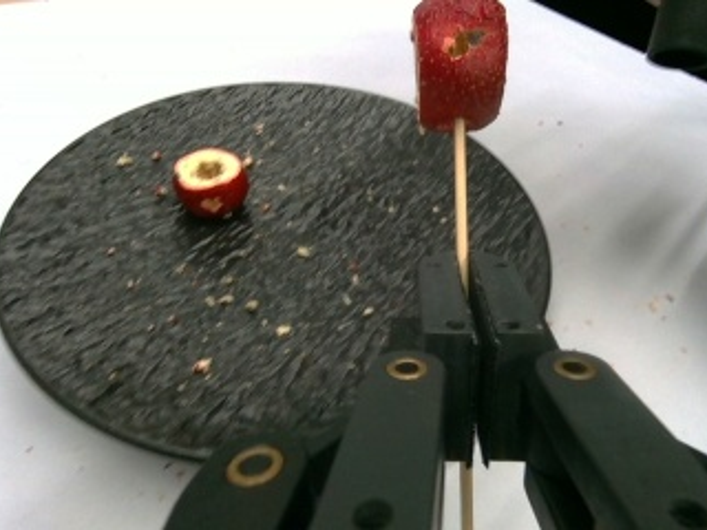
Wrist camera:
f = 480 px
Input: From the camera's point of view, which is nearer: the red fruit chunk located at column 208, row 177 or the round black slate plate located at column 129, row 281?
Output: the round black slate plate
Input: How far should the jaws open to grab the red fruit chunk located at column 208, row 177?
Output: 2.8 centimeters
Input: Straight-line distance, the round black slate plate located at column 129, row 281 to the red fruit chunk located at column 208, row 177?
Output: 5.7 centimeters
